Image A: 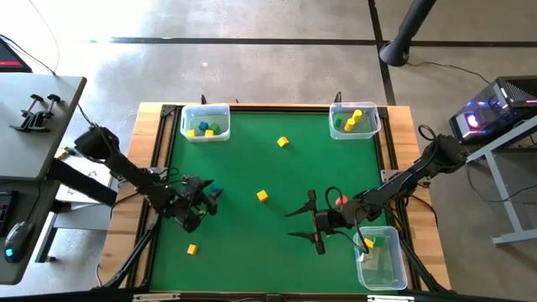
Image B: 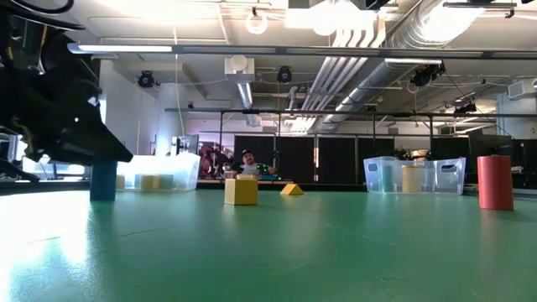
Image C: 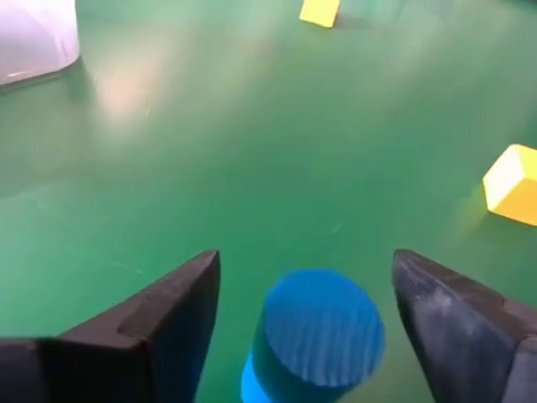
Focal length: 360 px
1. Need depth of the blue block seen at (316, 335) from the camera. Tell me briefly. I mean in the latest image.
Approximately 7.6 centimetres.
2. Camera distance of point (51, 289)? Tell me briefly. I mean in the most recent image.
The depth is 14.1 centimetres.
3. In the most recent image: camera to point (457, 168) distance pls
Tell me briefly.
Estimated at 23.0 centimetres.
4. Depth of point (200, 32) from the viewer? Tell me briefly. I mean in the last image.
Estimated at 29.5 centimetres.
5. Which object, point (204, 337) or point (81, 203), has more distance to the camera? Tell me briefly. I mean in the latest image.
Probably point (81, 203).
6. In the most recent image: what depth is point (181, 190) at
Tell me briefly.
Looks like 18.3 centimetres.
